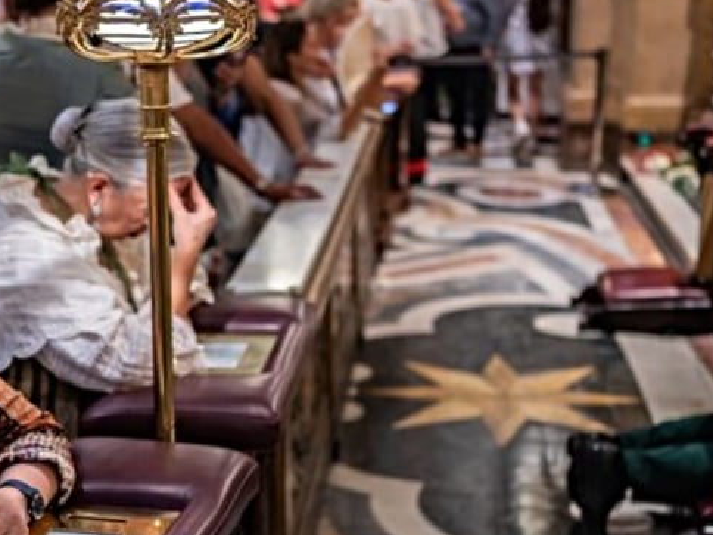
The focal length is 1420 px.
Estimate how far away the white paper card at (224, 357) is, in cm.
315.9
